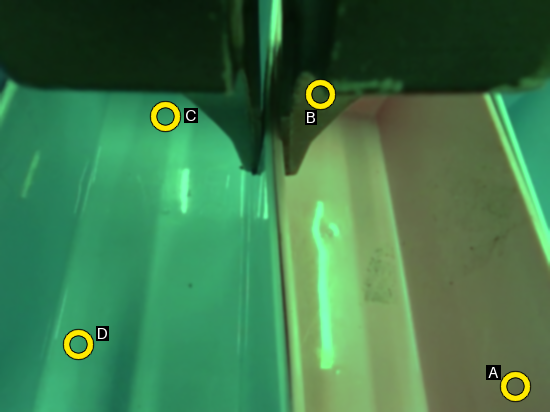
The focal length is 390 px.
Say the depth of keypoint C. Depth: 21.7 cm.
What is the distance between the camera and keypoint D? Looks like 15.4 cm.
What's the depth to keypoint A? Around 13.1 cm.
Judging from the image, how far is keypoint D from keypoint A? About 16.3 cm apart.
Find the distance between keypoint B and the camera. Estimated at 7.9 cm.
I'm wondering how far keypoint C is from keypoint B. I get 15.8 cm.
